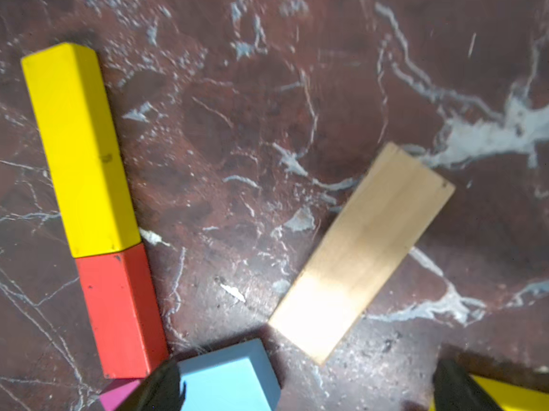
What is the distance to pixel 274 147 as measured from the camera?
0.144 metres

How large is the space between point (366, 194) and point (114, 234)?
0.117m

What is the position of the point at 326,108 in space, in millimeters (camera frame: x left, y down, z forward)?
(-23, -39, 134)

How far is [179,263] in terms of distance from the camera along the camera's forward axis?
17.0 centimetres

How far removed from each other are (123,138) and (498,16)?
0.171 m

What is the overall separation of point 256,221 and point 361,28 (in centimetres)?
9.0

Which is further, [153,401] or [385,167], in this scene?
[385,167]

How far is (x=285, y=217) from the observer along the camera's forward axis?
148mm

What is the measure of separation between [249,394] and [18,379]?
0.533ft

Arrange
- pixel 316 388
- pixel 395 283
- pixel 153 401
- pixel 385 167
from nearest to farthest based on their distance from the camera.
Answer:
pixel 153 401 < pixel 385 167 < pixel 395 283 < pixel 316 388

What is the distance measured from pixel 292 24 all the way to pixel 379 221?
0.084 m

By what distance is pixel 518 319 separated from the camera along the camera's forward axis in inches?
4.93

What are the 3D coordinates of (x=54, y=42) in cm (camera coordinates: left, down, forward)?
(10.9, -7.7, 16.9)

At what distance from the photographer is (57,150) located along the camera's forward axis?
16.0 cm

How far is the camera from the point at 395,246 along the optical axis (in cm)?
12.2

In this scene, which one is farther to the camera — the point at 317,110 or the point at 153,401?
the point at 317,110

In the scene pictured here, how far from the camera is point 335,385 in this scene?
156mm

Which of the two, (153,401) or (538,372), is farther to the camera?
(538,372)

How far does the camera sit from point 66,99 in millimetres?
154

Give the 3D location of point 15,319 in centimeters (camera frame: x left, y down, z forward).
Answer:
(15.4, 6.3, 21.2)

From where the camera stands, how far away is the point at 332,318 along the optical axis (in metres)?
0.135

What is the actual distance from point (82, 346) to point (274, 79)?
0.178m

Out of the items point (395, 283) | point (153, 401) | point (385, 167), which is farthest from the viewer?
point (395, 283)
